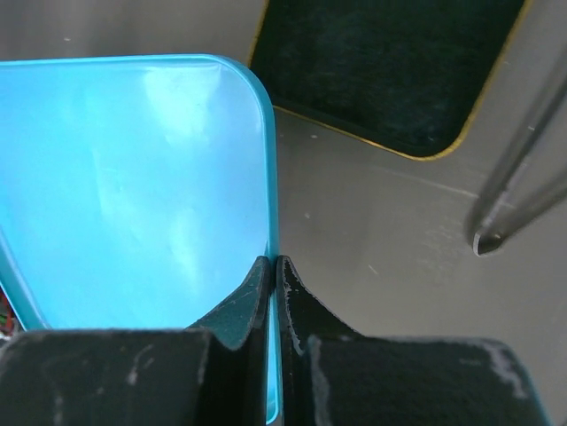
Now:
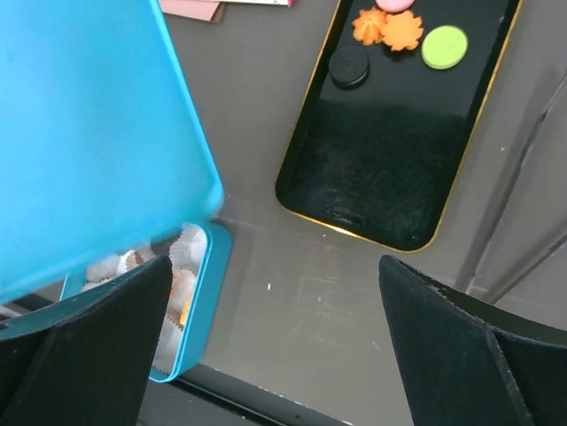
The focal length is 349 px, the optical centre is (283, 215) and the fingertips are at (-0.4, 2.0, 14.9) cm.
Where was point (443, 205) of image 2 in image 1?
[477, 94]
